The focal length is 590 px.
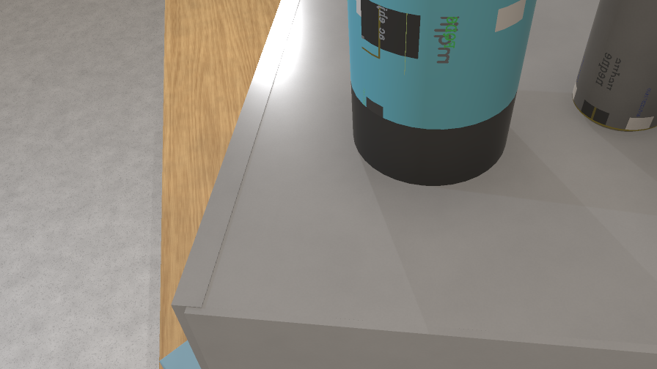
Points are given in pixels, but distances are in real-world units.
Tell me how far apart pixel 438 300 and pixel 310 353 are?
0.067 m

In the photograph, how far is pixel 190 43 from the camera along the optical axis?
1.032m

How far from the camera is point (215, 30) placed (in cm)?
105.7

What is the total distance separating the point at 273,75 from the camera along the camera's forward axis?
39.1 centimetres

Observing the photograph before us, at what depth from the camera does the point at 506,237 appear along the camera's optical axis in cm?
28.8

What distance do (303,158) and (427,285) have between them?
0.106 meters

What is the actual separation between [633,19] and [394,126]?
127 millimetres

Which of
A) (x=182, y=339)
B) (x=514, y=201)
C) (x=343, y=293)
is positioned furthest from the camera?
(x=182, y=339)

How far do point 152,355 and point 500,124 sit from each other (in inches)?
60.58

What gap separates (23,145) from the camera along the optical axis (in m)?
2.289

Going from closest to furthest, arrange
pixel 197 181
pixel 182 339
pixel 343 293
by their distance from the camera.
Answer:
pixel 343 293 → pixel 182 339 → pixel 197 181

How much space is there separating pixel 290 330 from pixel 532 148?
6.65 inches

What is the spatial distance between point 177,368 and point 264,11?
0.748 m

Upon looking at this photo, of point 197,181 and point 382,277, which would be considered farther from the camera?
point 197,181

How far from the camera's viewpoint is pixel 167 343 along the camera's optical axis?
2.068ft

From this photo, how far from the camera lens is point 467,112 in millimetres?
279

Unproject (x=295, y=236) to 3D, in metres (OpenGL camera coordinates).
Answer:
(-0.017, -0.026, -0.296)

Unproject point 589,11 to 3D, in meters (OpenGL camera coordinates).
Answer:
(0.186, 0.124, -0.422)

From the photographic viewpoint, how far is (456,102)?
0.274 meters

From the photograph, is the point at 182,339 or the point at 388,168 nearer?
the point at 388,168

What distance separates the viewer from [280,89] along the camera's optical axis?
1.249ft

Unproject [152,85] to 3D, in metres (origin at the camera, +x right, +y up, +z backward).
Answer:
(-0.750, 0.422, -2.509)
